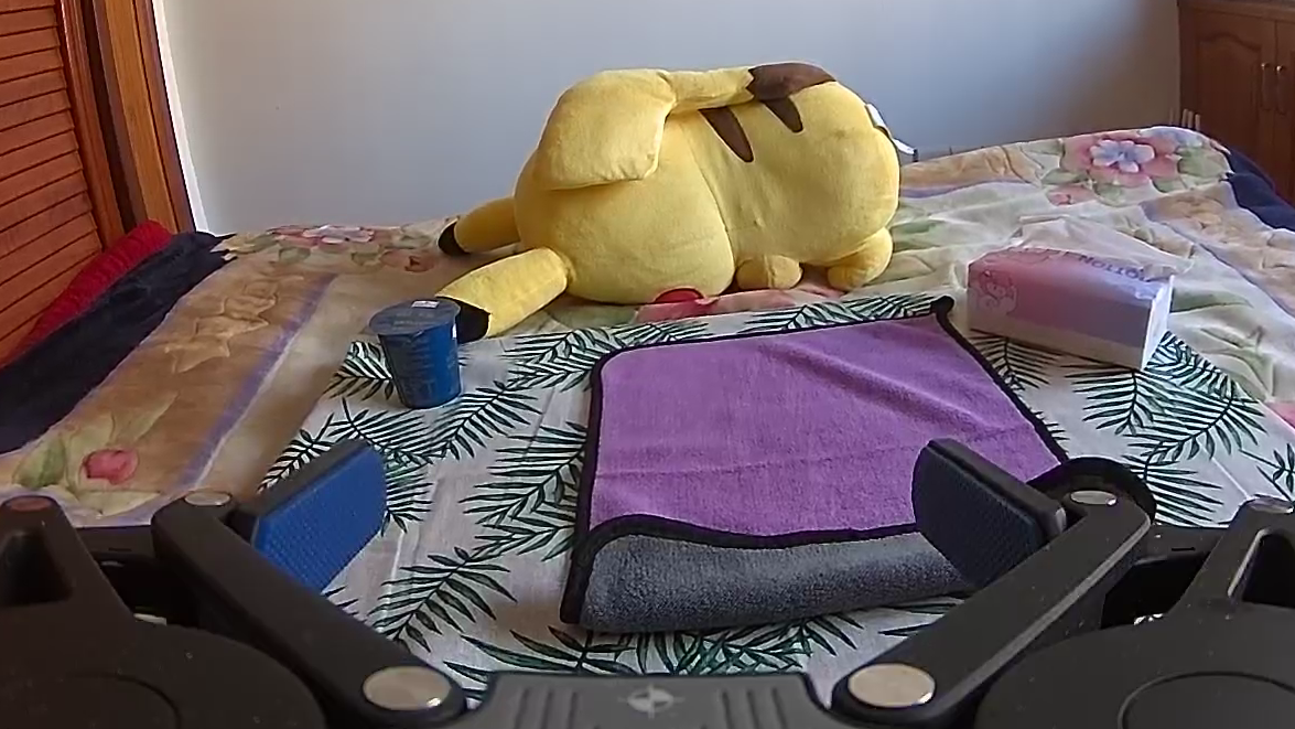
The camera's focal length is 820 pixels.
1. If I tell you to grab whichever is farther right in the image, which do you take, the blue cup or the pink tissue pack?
The pink tissue pack.
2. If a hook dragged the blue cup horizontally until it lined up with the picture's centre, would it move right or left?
Right.
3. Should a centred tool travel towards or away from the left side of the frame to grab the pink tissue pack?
Away from.
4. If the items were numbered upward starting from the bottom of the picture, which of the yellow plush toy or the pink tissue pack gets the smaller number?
The pink tissue pack.
